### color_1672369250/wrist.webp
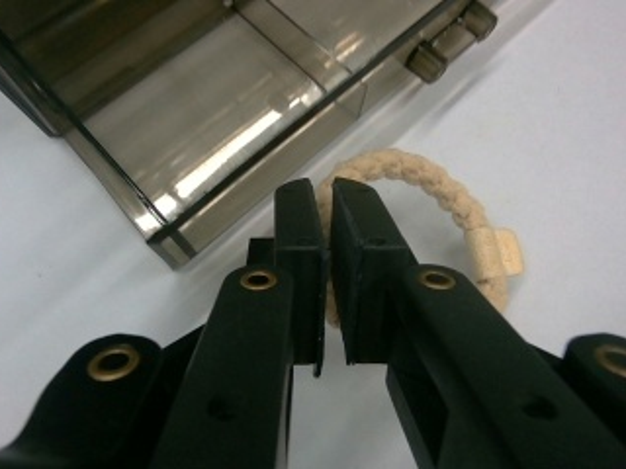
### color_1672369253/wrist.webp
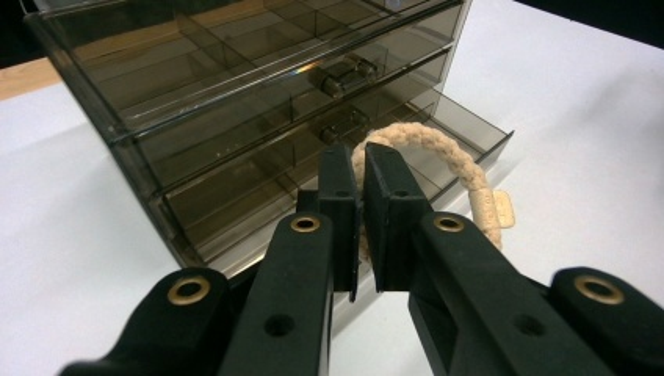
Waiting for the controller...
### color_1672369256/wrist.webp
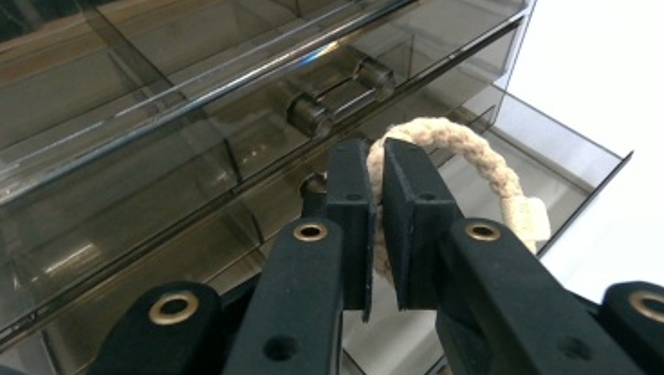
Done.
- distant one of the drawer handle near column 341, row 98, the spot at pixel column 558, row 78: the spot at pixel column 558, row 78
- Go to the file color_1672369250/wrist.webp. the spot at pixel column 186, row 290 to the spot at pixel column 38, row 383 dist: 0.050 m
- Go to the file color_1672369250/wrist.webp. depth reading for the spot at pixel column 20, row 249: 0.132 m
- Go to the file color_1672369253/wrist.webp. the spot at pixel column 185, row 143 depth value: 0.143 m
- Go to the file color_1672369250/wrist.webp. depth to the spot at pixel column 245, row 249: 0.134 m
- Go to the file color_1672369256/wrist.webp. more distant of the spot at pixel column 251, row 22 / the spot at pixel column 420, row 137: the spot at pixel column 251, row 22
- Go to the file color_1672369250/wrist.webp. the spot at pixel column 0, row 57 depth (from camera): 0.108 m
